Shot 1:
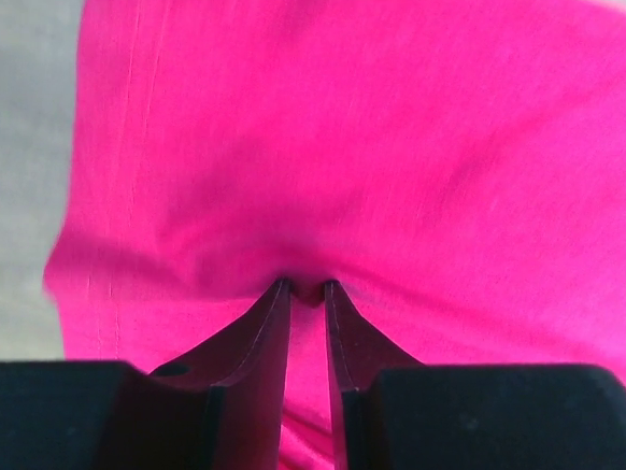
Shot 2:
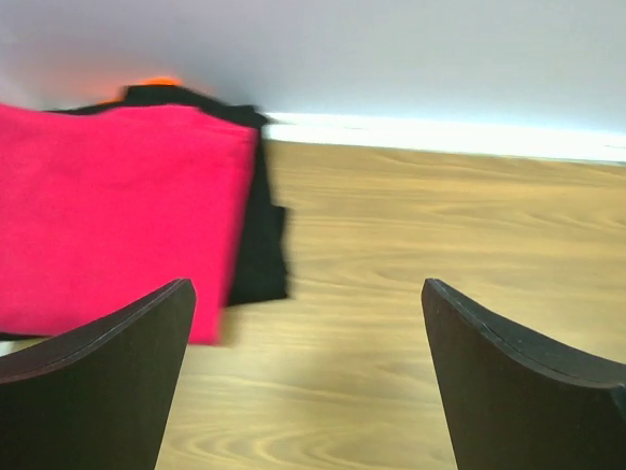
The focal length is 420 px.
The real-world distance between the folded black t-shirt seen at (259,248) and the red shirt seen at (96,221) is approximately 142 mm.
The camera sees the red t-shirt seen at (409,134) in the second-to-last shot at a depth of 128 mm.
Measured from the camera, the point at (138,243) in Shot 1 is 144 mm away.
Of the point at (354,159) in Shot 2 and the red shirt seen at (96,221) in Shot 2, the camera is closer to the red shirt seen at (96,221) in Shot 2.
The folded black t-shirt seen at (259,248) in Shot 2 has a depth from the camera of 404 mm.
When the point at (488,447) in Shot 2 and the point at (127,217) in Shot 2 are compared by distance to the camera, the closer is the point at (488,447) in Shot 2.
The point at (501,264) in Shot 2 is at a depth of 425 mm.
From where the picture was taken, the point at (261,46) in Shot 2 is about 374 mm away.
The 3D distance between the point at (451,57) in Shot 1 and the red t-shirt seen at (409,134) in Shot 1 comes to 24 mm.
